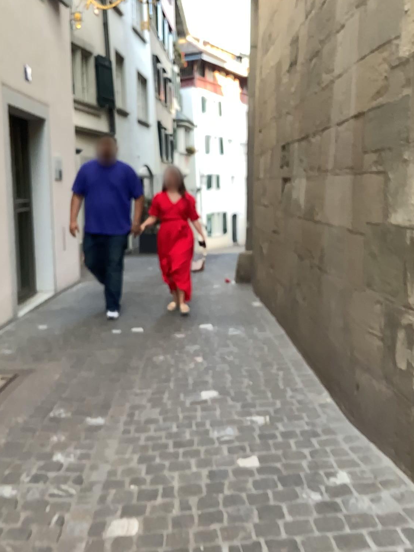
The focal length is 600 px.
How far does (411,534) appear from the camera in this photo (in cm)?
214

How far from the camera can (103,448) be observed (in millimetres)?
2954

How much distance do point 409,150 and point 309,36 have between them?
2.31m

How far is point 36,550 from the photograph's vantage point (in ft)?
7.12

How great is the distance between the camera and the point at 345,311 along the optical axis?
3314mm

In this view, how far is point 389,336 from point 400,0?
1.45 m

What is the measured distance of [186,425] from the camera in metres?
3.18

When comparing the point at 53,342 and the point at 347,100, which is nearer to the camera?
the point at 347,100

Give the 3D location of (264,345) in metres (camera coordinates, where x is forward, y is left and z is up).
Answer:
(4.82, -0.46, -0.55)

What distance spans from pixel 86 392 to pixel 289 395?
1.24m

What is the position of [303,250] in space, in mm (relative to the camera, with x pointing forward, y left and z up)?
(4405, -708, 187)

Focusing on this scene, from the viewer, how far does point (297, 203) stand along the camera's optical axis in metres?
4.65

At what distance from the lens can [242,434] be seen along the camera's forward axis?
9.97ft

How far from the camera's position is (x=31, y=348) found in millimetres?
4731

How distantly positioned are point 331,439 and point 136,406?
45.3 inches

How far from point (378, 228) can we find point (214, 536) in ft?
4.95

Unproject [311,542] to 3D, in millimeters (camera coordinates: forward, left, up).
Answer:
(2132, -360, -914)

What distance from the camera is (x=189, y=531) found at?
2227 millimetres

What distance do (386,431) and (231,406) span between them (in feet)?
3.20
